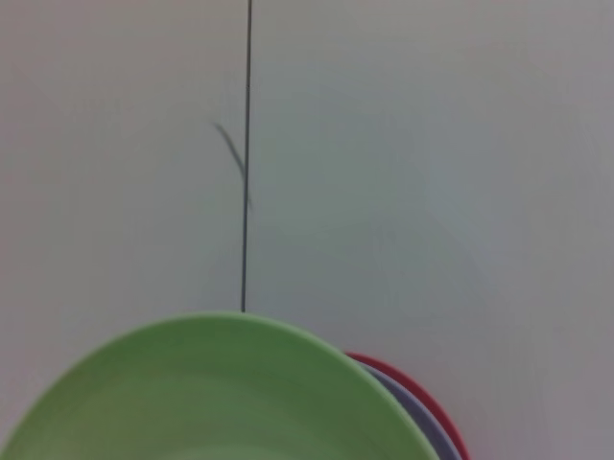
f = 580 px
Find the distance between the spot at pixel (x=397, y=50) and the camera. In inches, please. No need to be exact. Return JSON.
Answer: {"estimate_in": 20}
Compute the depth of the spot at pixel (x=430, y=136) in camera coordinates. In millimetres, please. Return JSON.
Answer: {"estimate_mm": 503}
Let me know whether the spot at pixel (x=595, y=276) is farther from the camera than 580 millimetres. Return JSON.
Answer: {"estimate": false}
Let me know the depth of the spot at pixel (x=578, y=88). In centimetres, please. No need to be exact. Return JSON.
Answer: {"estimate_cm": 47}
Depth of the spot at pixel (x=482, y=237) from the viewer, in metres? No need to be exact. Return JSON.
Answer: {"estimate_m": 0.49}
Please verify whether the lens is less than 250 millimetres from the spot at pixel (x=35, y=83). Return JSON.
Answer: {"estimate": false}
